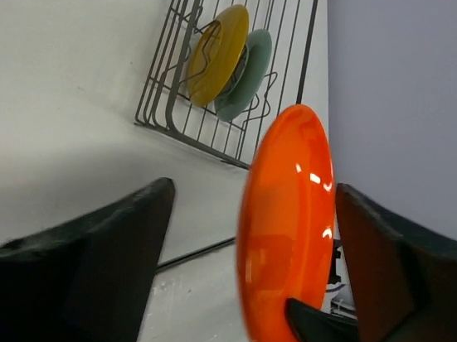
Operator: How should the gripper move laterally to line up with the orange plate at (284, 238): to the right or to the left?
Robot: Right
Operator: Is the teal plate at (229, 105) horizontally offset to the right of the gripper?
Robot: Nope
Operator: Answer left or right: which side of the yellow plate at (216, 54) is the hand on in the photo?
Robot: Right
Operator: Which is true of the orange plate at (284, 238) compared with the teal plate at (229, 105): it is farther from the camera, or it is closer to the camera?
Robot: Closer
